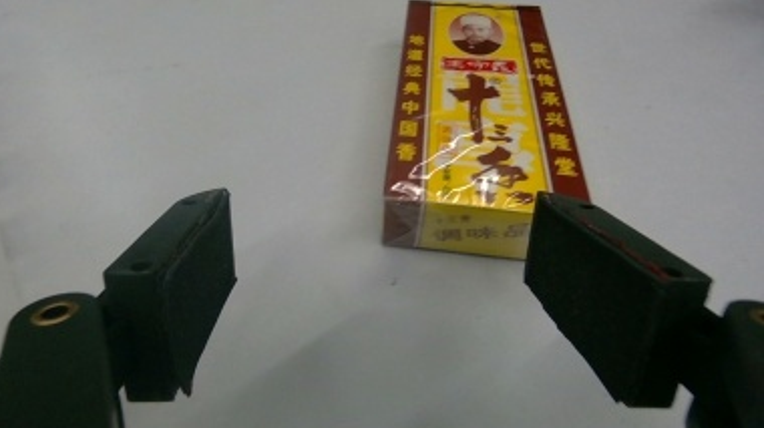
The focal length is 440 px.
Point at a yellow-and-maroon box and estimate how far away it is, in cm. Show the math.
Location: (483, 147)
Edges: (395, 119), (573, 137)
Apparent size = √((573 − 395)² + (137 − 119)²) = 179 px
Real size ≈ 5.6 cm
Depth = focal length × real size / apparent size = 440 × 5.6 / 179 = 13.8 cm
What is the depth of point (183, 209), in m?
0.087
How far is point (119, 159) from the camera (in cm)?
17.3
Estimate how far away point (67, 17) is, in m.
0.249
